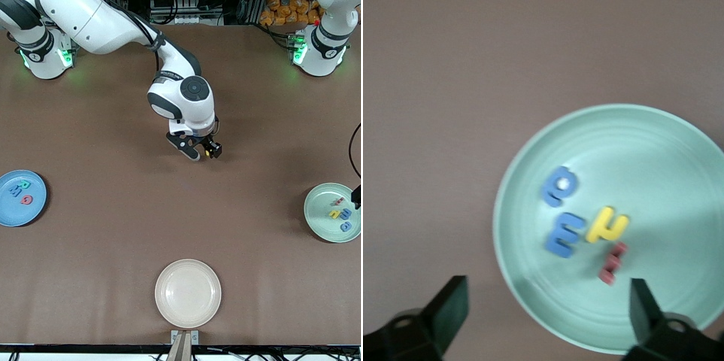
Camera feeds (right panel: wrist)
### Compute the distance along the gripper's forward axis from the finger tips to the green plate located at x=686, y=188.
roughly 3 inches

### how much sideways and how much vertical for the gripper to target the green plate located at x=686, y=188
right 4 inches, up 2 inches

